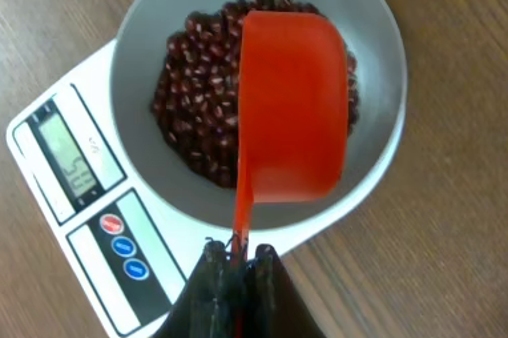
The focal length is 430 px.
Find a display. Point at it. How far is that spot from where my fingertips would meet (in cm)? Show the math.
Where the fingertips would meet: at (246, 265), depth ≈ 9.5 cm
Display: at (72, 165), depth ≈ 25.5 cm
Ahead = object depth - fingertip depth = 25.5 - 9.5 = 16.0 cm
Right of the fingertips ≈ -10.4 cm
Down from the fingertips ≈ 0.0 cm
Straight-line distance = √(ahead² + right² + down²) = √(16.0² + (-10.4)² + 0.0²) = 19.1 cm
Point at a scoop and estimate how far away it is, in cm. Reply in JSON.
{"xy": [294, 89], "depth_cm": 10.5}
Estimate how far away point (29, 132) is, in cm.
26.4
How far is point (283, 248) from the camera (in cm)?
22.9
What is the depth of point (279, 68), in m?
0.11
